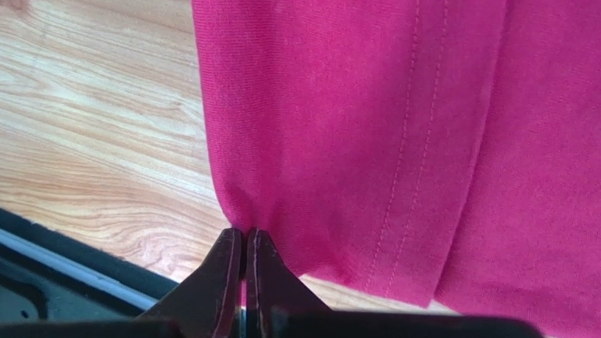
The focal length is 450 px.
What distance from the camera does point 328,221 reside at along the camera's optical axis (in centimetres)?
16.5

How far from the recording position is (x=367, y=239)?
16.4 cm

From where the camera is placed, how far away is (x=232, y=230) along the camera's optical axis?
0.14 meters

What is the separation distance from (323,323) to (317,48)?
0.399 ft

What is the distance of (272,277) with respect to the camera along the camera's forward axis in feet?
0.32

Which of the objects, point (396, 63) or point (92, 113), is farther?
point (92, 113)

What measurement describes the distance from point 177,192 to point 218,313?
0.385 ft

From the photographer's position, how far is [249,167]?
152mm

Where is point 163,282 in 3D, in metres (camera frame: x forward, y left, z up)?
(0.217, 0.069, -0.057)

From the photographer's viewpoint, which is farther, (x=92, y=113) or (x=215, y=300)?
(x=92, y=113)

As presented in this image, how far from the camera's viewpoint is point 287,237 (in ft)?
0.55

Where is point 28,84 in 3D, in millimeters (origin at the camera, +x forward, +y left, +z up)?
(188, 122, 38)

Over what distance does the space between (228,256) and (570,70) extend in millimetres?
104

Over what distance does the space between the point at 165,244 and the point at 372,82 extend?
0.395ft

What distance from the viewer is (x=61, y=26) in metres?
0.17

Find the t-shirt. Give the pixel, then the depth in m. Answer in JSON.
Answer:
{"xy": [430, 118], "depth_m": 0.143}

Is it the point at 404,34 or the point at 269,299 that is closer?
the point at 269,299

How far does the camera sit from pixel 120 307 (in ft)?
0.77
